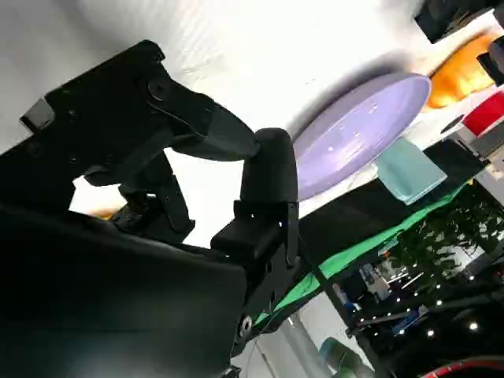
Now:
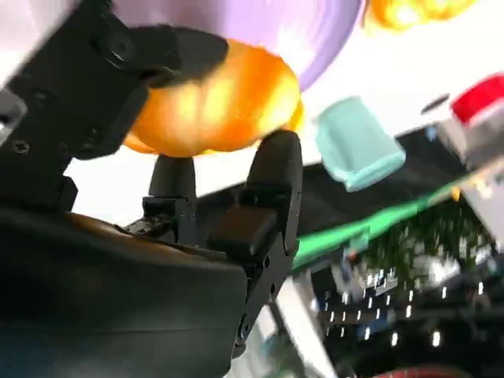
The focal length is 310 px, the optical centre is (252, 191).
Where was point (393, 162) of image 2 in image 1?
[438, 183]
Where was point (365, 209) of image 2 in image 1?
[399, 214]
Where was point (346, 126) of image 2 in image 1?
[400, 162]
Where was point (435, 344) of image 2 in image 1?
[472, 331]
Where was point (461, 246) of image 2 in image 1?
[482, 230]
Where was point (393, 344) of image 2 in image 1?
[430, 337]
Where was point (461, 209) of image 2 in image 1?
[474, 193]
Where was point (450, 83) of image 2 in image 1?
[464, 110]
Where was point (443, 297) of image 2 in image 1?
[471, 282]
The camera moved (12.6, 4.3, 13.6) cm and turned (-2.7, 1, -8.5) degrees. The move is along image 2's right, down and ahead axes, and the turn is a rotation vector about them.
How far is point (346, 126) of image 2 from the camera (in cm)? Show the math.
Match in image 1: (400, 162)
Lens distortion: small
Corrected for the turn = (400, 162) rotated by (2.7, -1, 8.5) degrees = (398, 169)
Parallax in x = 398 - 346 = 52 px
Pixels from centre = 398 - 252 = 146 px
Depth = (focal length * move right - pixels from centre * move ahead) / parallax = (310 * 12.6 - 146 * 13.6) / 52 = (3906 - 1985.6) / 52 = 1920.4 / 52 = 36.9 cm
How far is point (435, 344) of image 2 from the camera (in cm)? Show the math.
Match in image 1: (472, 331)
Lens distortion: small
Corrected for the turn = (472, 331) rotated by (2.7, -1, 8.5) degrees = (438, 342)
Parallax in x = 438 - 435 = 3 px, too small to triangulate
Estimated depth: about 394.9 cm
